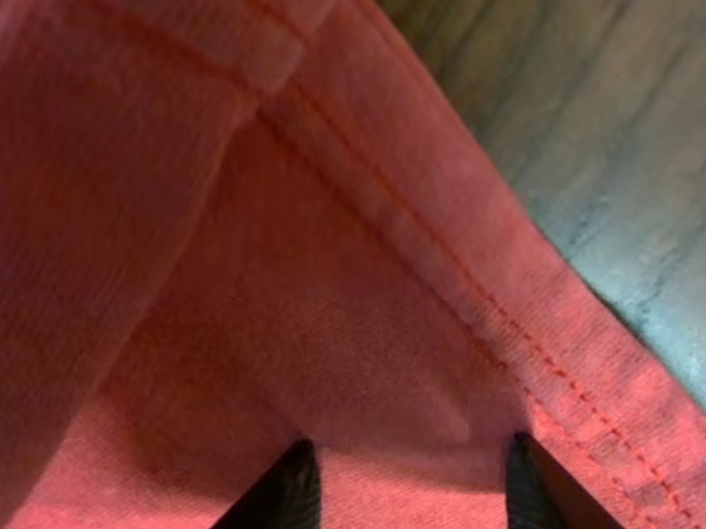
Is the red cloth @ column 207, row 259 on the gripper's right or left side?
left
